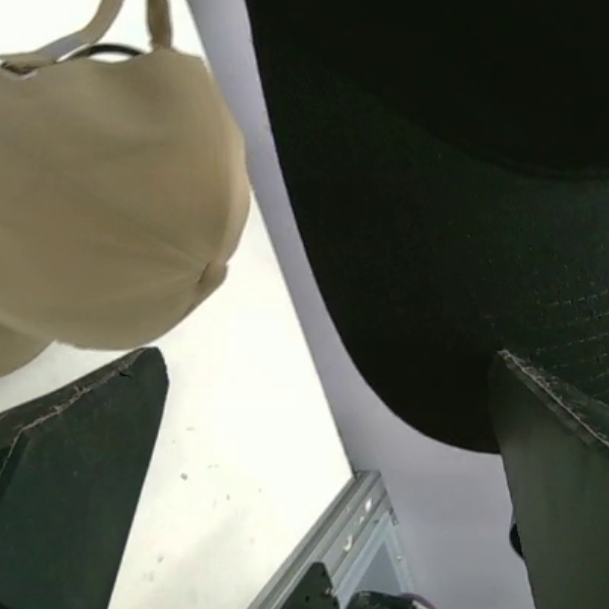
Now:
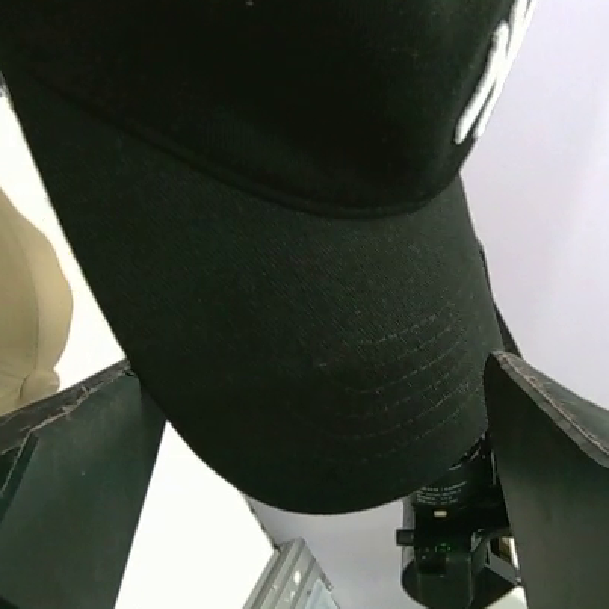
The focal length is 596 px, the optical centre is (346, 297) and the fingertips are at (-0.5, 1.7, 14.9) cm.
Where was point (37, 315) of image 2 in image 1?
[226, 205]
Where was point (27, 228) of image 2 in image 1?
[227, 120]
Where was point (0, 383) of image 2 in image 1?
[189, 263]
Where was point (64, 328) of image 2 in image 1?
[241, 224]
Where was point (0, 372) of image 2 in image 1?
[190, 253]
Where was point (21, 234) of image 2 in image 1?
[225, 125]
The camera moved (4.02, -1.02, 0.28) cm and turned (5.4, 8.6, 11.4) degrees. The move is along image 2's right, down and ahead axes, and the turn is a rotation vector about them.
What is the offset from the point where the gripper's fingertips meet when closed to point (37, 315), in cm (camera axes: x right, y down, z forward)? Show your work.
Same point in image 1: (226, 205)
Lens distortion: small
With the camera's turn undone = (226, 205) rotated by (-5.4, -8.6, -11.4) degrees = (120, 294)
Disparity in x = 120 - 37 = 83 px
Pixels from centre = 120 - 346 = -226 px
Depth = (focal length * move right - pixels from centre * move ahead) / disparity = (596 * 4.02 - (-226) * 0.28) / 83 = (2395.92 - (-63.28)) / 83 = 2459.2 / 83 = 29.6 cm
Right of the camera ≈ -15.5 cm
Down from the camera ≈ 0.9 cm
Offset = (right, down, depth) - fingertips = (-15.5, 0.9, 29.6) - (-0.5, 1.7, 14.9) = (-15.0, -0.8, 14.7) cm
Would closing now pinch that exact spot? no
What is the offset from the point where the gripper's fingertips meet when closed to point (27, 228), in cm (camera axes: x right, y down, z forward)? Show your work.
Same point in image 1: (227, 120)
Lens distortion: small
With the camera's turn undone = (227, 120) rotated by (-5.4, -8.6, -11.4) degrees = (106, 209)
Disparity in x = 106 - 27 = 79 px
Pixels from centre = 106 - 346 = -240 px
Depth = (focal length * move right - pixels from centre * move ahead) / disparity = (596 * 4.02 - (-240) * 0.28) / 79 = (2395.92 - (-67.2)) / 79 = 2463.12 / 79 = 31.2 cm
Right of the camera = (x - centre x) * depth / focal length = (27 - 346) * 31.2 / 596 = -16.7 cm
Down from the camera = (y - centre y) * depth / focal length = (228 - 297) * 31.2 / 596 = -3.6 cm
Offset = (right, down, depth) - fingertips = (-16.7, -3.6, 31.2) - (-0.5, 1.7, 14.9) = (-16.2, -5.3, 16.3) cm
Would closing now pinch that exact spot? no
